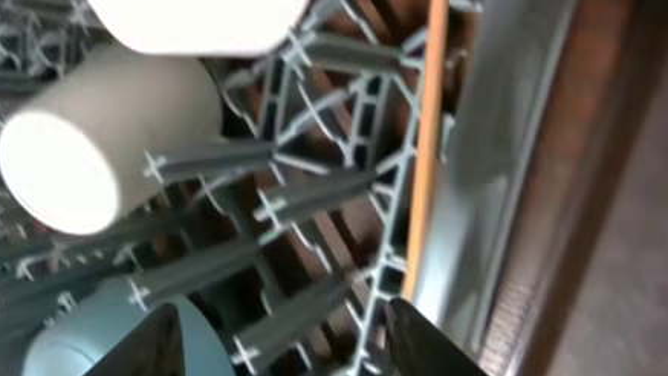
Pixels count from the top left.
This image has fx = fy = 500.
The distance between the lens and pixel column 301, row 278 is twenty-six centimetres.
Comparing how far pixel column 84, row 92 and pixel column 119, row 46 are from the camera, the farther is pixel column 119, row 46.
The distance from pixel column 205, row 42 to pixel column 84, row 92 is six centimetres.
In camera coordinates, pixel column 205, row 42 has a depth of sixteen centimetres.
